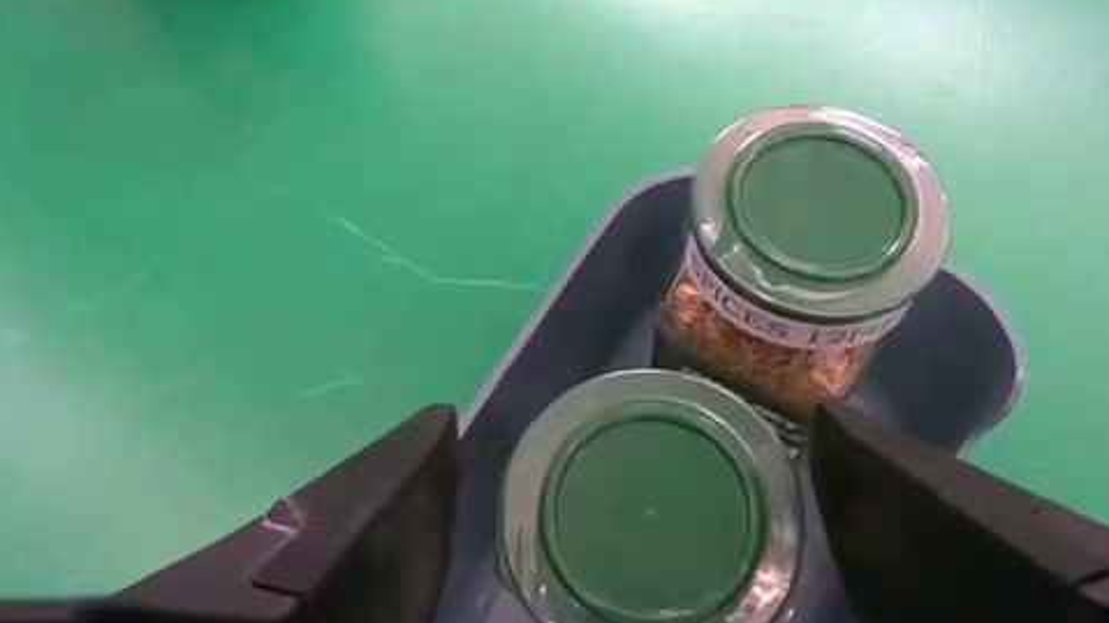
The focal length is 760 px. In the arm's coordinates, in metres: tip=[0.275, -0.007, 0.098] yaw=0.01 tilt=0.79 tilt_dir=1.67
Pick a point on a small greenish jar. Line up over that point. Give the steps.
Small greenish jar: pixel (649, 517)
Going straight down, the gripper lands at: (653, 457)
Error right in the picture ≈ -0.001 m
Error up in the picture ≈ -0.009 m
Picture right, in the arm's axes = (cos(yaw), sin(yaw)) = (cos(0.01), sin(0.01)) = (1.000, 0.010)
Picture up, in the arm's axes = (-sin(yaw), cos(yaw)) = (-0.010, 1.000)
Move = error right × picture right + error up × picture up = -0.001 × (1.000, 0.010) + (-0.009) × (-0.010, 1.000) = (-0.001, -0.009) m
Target = tip + move = (0.275, -0.007) + (-0.001, -0.009) = (0.274, -0.016) m
Distance to move = √((-0.001)² + (-0.009)²) = 0.009 m
Lined up already (within 0.02 m)? 0.009 < 0.02, so yes
